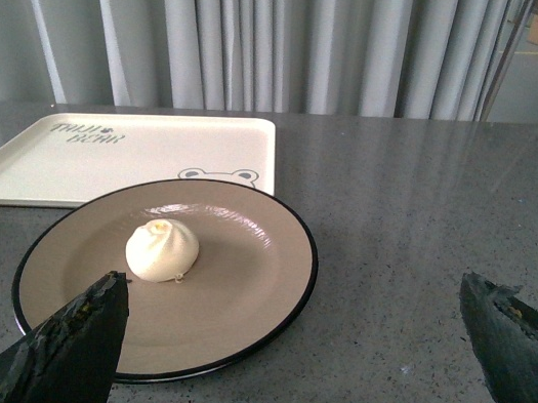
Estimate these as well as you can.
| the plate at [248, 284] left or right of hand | Left |
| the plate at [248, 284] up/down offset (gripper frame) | 0.15 m down |
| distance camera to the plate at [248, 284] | 0.31 m |
